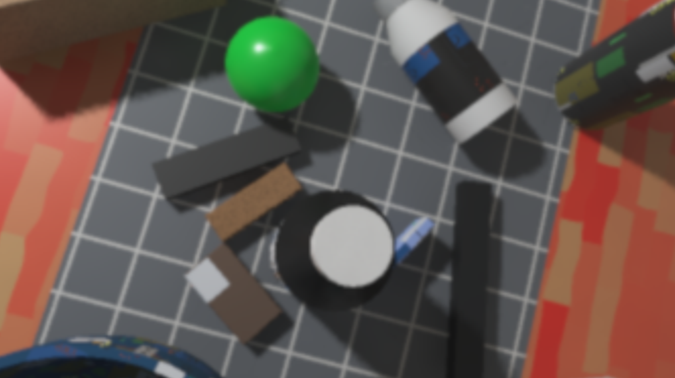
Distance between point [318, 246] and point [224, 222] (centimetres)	15.5
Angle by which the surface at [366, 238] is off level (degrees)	0
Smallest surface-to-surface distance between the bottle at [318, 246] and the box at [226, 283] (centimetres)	1.0
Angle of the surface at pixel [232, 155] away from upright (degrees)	90
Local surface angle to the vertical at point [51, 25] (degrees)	0
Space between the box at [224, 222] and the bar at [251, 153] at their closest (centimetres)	0.4
